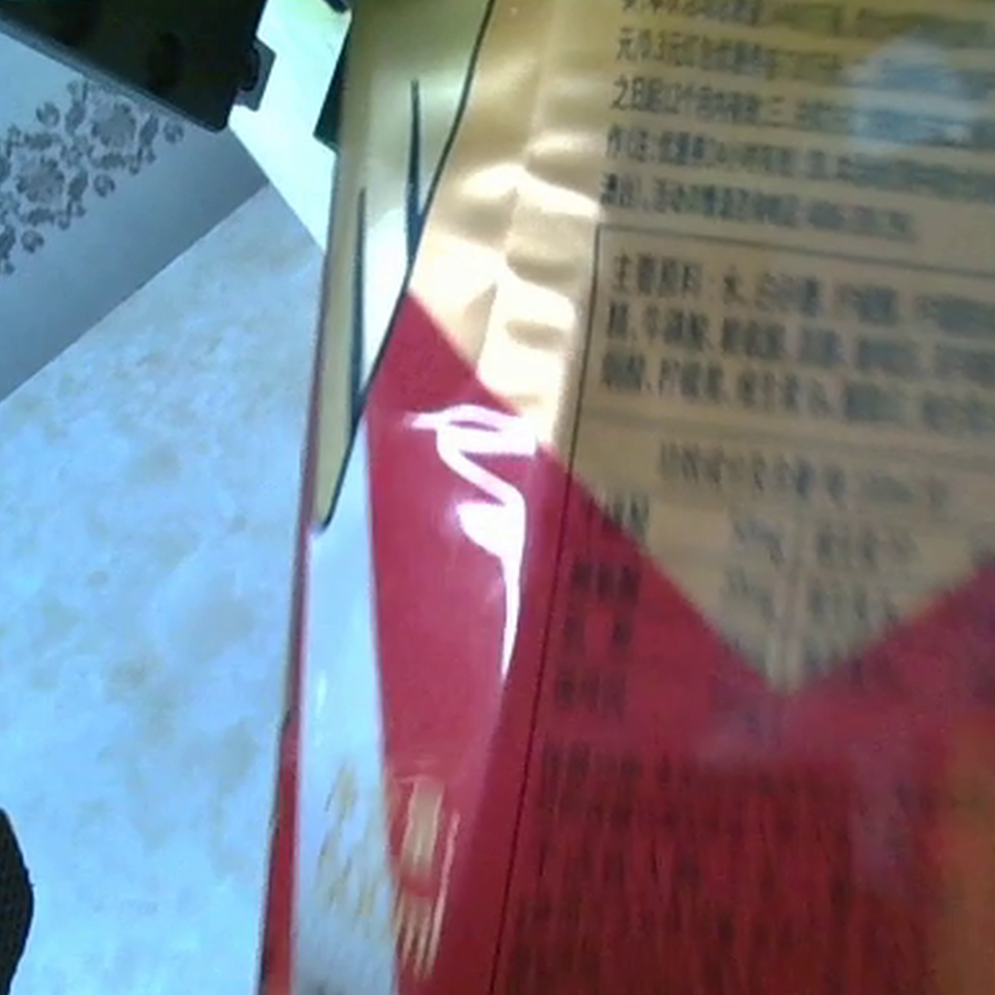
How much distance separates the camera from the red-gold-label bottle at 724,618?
6.6cm
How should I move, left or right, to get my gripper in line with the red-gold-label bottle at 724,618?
Right
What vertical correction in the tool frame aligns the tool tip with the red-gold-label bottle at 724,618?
Up by 3.5cm
